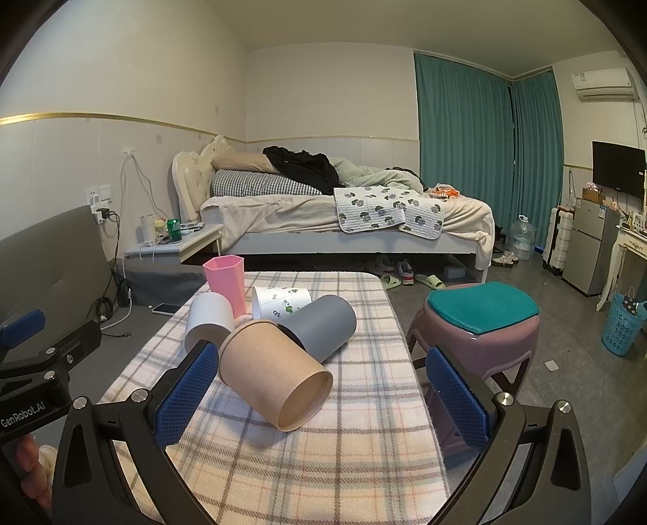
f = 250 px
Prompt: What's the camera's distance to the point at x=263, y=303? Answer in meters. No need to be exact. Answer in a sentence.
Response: The point at x=263, y=303 appears at a camera distance of 0.33 m.

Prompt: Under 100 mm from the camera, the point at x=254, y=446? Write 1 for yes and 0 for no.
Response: 0

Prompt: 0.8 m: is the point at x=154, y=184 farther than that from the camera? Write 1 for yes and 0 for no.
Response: 1

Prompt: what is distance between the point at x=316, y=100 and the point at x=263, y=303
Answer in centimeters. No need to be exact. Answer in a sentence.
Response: The real-world distance between the point at x=316, y=100 and the point at x=263, y=303 is approximately 294 cm.

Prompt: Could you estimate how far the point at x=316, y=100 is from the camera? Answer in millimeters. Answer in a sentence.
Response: The camera sees the point at x=316, y=100 at a depth of 2438 mm.

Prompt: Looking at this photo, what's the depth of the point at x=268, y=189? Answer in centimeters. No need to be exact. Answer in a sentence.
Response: Relative to the camera, the point at x=268, y=189 sits at a depth of 156 cm.

